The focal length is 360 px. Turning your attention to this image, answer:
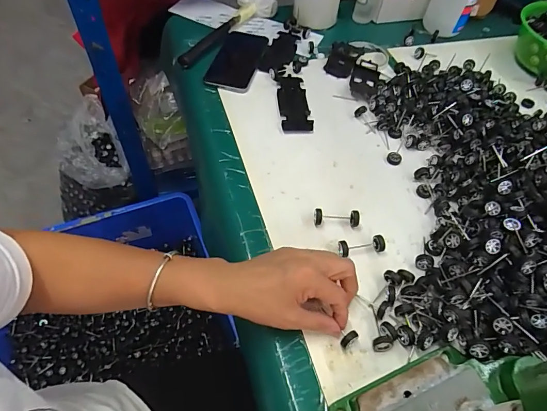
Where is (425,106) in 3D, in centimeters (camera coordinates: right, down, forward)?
(23.5, -15.3, 56.0)

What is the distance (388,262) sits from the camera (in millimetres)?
428

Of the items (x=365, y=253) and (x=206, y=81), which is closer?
(x=365, y=253)

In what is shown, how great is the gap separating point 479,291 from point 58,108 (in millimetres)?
1801

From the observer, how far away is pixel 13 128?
5.274ft

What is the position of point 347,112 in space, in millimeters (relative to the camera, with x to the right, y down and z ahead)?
(117, -148, 575)

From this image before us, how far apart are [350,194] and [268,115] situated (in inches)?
6.98

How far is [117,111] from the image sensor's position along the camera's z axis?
881mm

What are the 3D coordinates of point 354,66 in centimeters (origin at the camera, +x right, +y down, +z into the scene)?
(14.3, -24.3, 63.7)

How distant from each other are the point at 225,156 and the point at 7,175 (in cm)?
140.0

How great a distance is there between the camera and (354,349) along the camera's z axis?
14.44 inches

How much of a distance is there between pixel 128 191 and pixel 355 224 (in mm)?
978

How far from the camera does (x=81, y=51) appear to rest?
5.928 ft

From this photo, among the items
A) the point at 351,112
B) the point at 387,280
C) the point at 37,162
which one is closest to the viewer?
the point at 387,280

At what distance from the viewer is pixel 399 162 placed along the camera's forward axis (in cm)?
52.1

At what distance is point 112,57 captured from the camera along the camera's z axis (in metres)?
0.737

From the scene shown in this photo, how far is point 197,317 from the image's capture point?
3.333 ft

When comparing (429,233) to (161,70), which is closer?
(429,233)

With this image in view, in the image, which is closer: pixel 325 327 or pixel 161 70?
pixel 325 327

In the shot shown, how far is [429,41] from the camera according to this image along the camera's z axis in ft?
2.419

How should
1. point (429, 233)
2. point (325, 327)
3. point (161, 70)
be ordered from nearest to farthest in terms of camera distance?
1. point (325, 327)
2. point (429, 233)
3. point (161, 70)

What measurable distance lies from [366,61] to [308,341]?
0.495m

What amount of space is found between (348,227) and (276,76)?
11.91 inches
